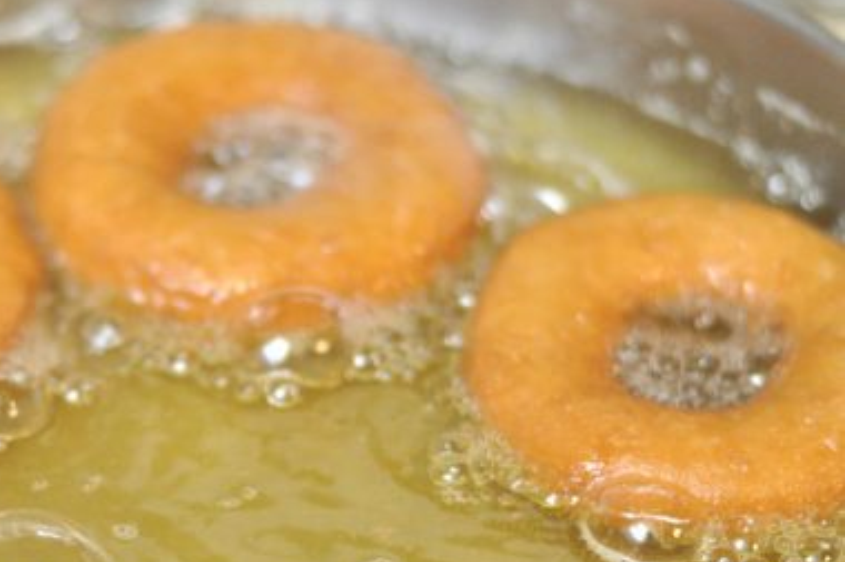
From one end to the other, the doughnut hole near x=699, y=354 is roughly 2.8 cm.
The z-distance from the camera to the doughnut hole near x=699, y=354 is 44.7 cm.
